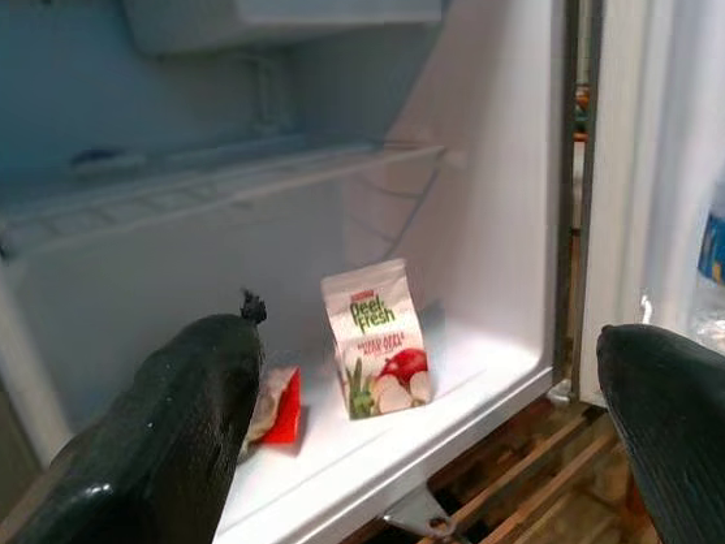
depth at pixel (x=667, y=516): 0.076 meters.
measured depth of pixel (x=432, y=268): 0.555 meters.
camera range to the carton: 0.424 meters.
